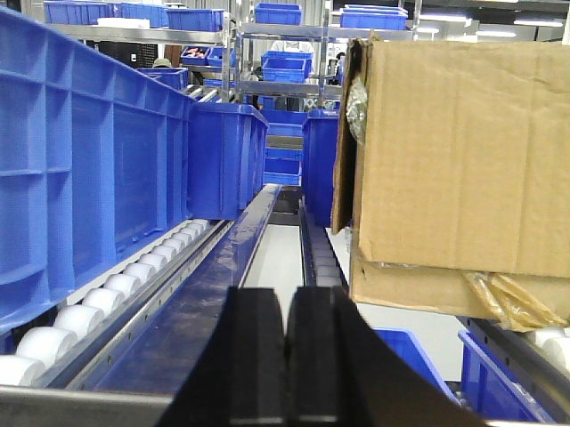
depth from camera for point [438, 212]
The depth is 308 millimetres.
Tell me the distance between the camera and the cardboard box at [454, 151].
Its depth is about 303 millimetres.
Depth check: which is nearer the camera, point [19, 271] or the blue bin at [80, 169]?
Point [19, 271] is nearer.
